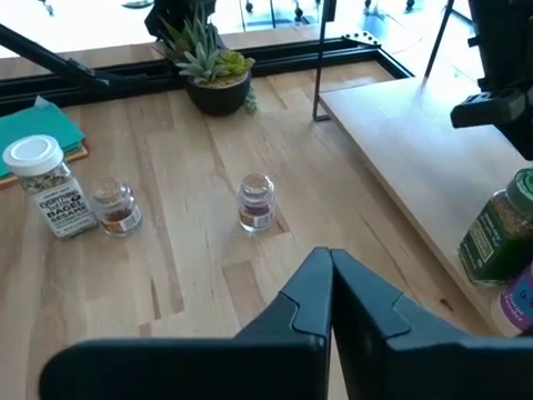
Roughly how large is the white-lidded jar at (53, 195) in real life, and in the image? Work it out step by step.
Real size ≈ 10.9 cm
Edges: (24, 138), (73, 235)
Size in pixels = √((73 − 24)² + (235 − 138)²) = 109 px
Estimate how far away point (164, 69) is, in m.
0.613
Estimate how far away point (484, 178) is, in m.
0.427
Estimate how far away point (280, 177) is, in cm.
47.2
